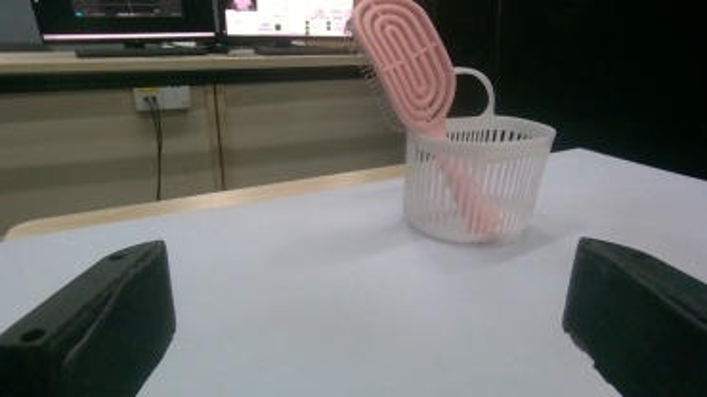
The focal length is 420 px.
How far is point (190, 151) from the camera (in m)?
1.466
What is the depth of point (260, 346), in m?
0.253
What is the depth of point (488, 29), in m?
1.401
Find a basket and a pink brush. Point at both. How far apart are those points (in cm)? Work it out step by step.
Basket: pixel (474, 172), depth: about 33.4 cm
Pink brush: pixel (396, 33), depth: about 33.8 cm
Difference in the image plane: about 13.1 cm
Depth difference = 33.8 - 33.4 = 0.4 cm
Straight-line distance = sqrt(difference in the image plane^2 + depth difference^2) = sqrt(13.1^2 + 0.4^2) = 13.1 cm
